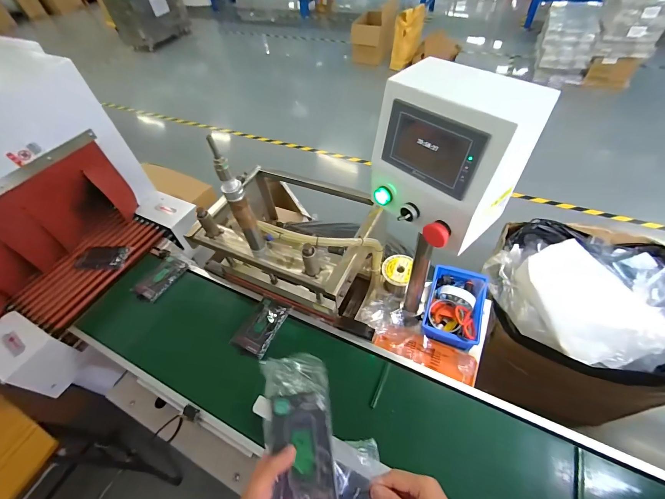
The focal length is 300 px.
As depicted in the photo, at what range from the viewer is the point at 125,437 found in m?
1.18

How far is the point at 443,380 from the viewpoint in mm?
689

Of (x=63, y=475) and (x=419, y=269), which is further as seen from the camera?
(x=63, y=475)

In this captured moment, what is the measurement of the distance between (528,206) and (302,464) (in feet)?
7.06

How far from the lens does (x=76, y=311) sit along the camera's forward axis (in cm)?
83.2

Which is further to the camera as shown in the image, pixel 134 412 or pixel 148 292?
pixel 148 292

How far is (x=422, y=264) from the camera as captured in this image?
64.2cm

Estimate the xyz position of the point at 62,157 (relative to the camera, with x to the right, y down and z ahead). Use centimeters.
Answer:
(-73.9, -25.1, 83.1)

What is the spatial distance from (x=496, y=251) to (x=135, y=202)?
1243 millimetres

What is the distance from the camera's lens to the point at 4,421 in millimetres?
694

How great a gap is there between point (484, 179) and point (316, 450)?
39.7cm

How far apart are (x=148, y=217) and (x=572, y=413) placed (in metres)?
1.65

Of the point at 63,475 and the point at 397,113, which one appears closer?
the point at 397,113

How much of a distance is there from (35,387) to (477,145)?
1.12 metres

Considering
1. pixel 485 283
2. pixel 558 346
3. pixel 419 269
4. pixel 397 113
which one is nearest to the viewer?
pixel 397 113

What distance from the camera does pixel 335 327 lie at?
2.394 ft

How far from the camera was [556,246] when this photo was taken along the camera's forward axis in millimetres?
955

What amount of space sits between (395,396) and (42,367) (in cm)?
90.0

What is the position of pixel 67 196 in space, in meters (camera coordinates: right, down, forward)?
(-0.765, -0.154, 0.877)

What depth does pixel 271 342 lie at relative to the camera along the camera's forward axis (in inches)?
28.17

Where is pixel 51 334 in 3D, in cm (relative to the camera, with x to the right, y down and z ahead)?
(-72.6, 22.0, 78.3)

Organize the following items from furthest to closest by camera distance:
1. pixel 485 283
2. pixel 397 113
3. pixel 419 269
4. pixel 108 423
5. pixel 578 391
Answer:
1. pixel 108 423
2. pixel 578 391
3. pixel 485 283
4. pixel 419 269
5. pixel 397 113

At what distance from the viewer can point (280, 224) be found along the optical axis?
3.110ft
